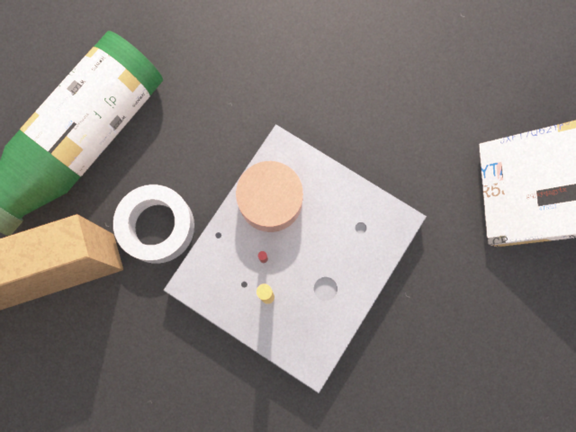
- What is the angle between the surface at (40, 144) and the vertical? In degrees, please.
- 83°
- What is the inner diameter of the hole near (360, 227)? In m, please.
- 0.008m
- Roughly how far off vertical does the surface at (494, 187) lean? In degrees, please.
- 46°
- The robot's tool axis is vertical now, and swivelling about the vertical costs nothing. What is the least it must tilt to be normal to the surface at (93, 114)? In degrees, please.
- 37°
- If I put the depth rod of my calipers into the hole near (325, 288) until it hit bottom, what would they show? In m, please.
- 0.004m
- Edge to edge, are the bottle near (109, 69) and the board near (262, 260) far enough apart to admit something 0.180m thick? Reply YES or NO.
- NO
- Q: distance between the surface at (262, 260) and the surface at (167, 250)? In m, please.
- 0.066m
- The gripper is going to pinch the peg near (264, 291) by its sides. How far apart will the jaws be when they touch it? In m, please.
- 0.009m
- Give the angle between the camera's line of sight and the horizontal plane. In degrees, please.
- 79°
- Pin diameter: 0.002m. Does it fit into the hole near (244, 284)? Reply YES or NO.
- YES
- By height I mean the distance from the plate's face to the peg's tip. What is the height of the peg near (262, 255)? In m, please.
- 0.017m
